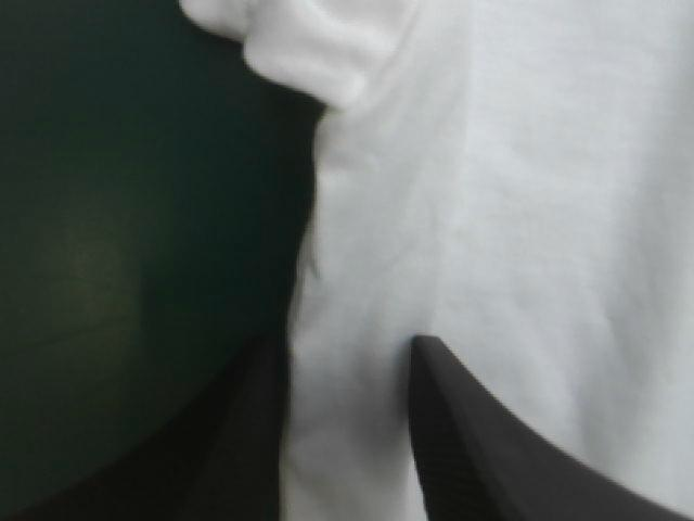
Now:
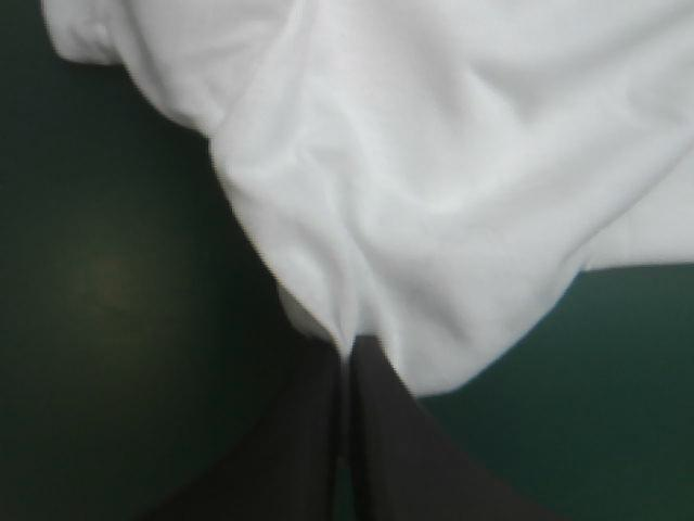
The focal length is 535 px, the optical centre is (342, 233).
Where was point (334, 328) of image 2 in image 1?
moved
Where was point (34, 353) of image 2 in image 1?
out of view
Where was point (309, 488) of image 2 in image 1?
on the gripper
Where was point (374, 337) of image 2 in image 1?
moved
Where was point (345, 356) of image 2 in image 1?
on the gripper
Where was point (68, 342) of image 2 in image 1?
out of view
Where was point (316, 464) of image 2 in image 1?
on the gripper
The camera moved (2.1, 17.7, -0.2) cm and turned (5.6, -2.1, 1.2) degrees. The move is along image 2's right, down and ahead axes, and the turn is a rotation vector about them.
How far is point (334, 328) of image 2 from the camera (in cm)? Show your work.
Same point in image 1: it moved, so can't triangulate
Depth by eye ≈ 11.0 cm
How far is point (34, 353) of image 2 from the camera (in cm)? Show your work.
Same point in image 1: out of view, so can't triangulate
Depth by eye ≈ 15.5 cm
